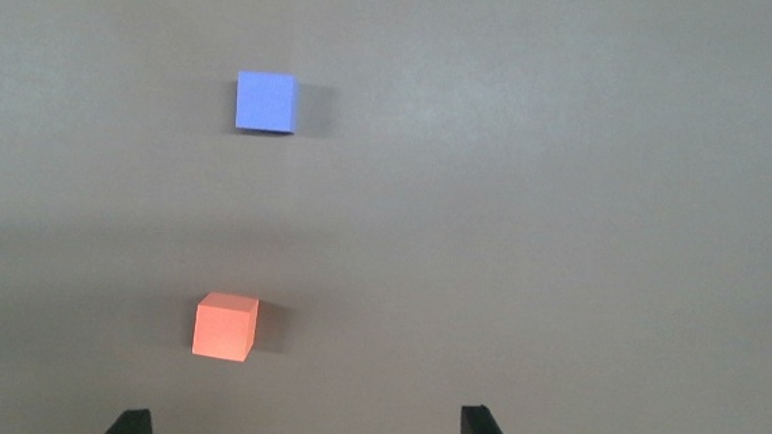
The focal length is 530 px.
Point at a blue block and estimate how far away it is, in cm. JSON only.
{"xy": [264, 94], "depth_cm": 57.2}
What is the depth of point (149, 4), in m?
0.616
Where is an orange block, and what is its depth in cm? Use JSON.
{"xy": [225, 322], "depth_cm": 60.9}
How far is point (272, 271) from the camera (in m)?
0.660
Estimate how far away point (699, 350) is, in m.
0.660
